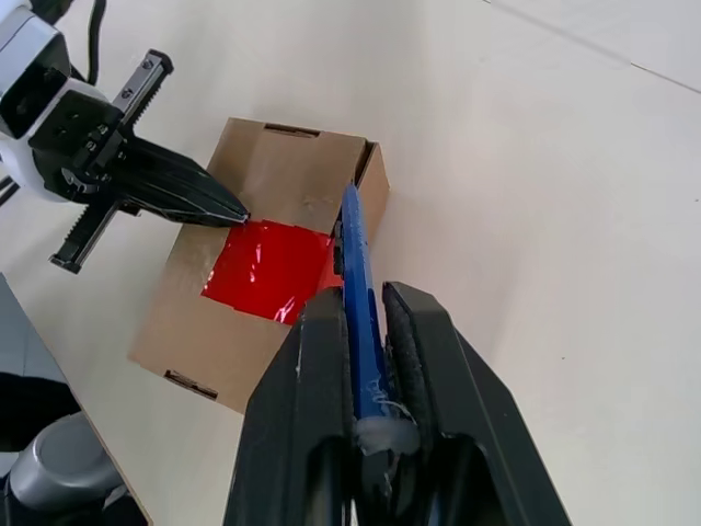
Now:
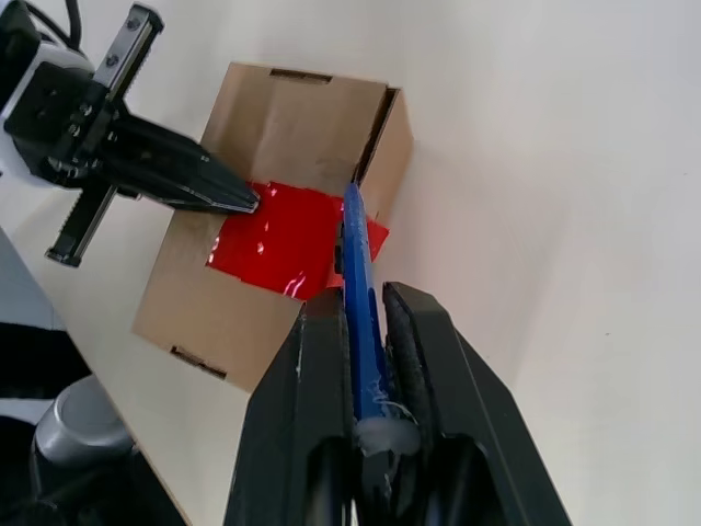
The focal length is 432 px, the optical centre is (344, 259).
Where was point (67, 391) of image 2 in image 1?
[48, 429]
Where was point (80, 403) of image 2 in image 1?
[62, 442]
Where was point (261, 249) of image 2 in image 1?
[253, 279]
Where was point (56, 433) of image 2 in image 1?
[32, 474]
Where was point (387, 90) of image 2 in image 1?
[366, 143]
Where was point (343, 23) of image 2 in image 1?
[330, 86]
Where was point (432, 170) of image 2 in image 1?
[407, 213]
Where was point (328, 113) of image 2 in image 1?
[315, 161]
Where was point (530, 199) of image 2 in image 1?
[494, 239]
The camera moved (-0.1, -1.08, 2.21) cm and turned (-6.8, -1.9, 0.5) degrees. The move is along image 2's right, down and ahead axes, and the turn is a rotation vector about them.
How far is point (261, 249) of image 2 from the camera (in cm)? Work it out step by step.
In image 1: (253, 279)
Lens distortion: small
Corrected for the turn = (253, 279) rotated by (6.8, 1.9, -0.5) degrees = (268, 228)
Shift in y = 228 - 249 = -21 px
Pixels from centre = 228 - 259 = -31 px
Depth = (focal length * move down - pixels from centre * move ahead) / shift = (432 * (-1.08) - (-31) * 2.21) / (-21) = (-466.56 - (-68.51)) / (-21) = -398.05 / (-21) = 19.0 cm
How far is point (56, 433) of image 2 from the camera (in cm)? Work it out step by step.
In image 1: (32, 474)
Lens distortion: small
Corrected for the turn = (32, 474) rotated by (6.8, 1.9, -0.5) degrees = (69, 412)
Shift in y = 412 - 433 = -21 px
Pixels from centre = 412 - 259 = 153 px
Depth = (focal length * move down - pixels from centre * move ahead) / shift = (432 * (-1.08) - 153 * 2.21) / (-21) = (-466.56 - 338.13) / (-21) = -804.69 / (-21) = 38.3 cm
